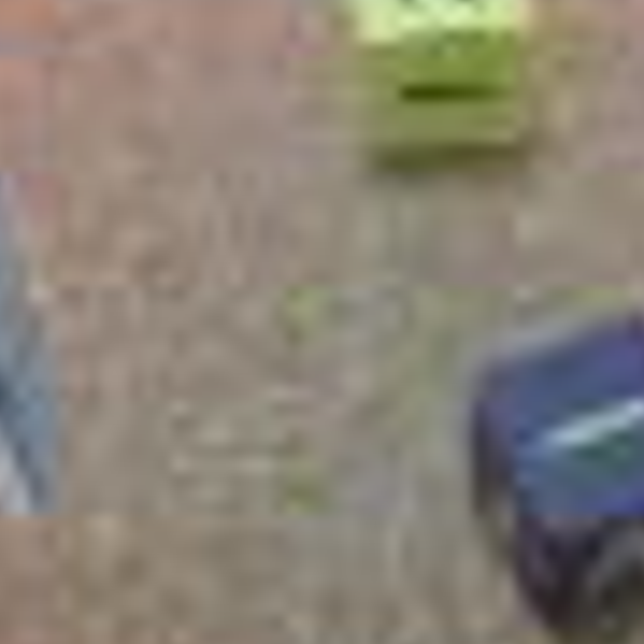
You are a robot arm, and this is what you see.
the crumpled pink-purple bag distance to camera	Not in view
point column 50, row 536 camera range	27.8 cm
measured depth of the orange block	Not in view
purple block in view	Yes
